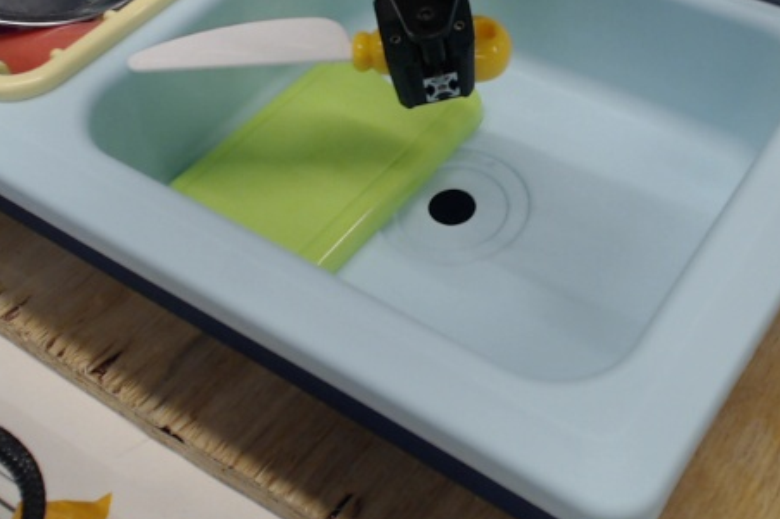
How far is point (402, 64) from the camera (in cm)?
32.6
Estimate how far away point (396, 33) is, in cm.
31.5
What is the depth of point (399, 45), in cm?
31.9
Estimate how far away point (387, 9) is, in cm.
31.8
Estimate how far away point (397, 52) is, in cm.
32.1
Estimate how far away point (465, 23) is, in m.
0.32
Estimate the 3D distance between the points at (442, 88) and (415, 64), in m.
0.02
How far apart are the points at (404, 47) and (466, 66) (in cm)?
2.5
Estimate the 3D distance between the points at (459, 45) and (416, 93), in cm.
3.3
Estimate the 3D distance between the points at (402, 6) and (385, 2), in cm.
7.1
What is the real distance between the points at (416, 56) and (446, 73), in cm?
2.3
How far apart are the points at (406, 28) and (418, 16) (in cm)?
2.0
